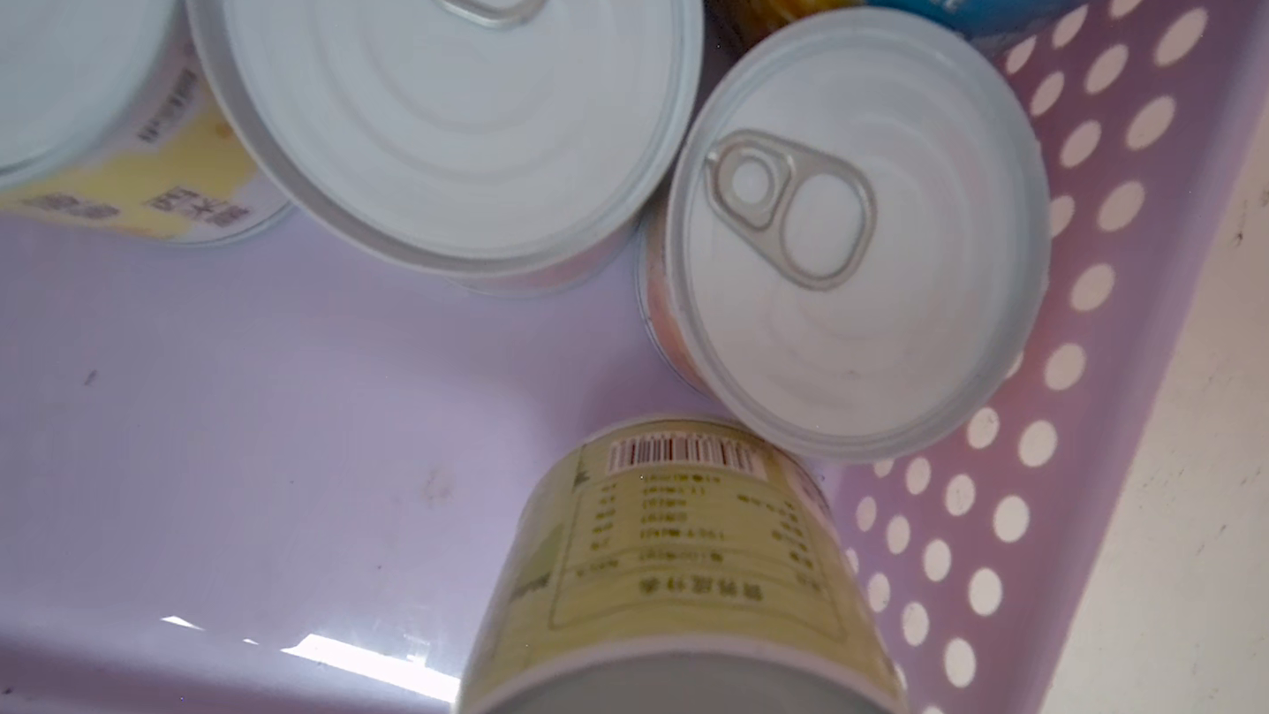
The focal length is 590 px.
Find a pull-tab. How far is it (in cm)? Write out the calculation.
Pixel: (780, 156)
Edges: (726, 136), (862, 260)
Span in pixels = √((862 − 726)² + (260 − 136)²) = 184 px
True span ≈ 3.2 cm
Depth = focal length × true span ÷ span in pixels = 590 × 3.2 ÷ 184 = 10.3 cm
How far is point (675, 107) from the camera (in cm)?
10.1
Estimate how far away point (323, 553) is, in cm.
15.8
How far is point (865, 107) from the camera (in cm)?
10.6
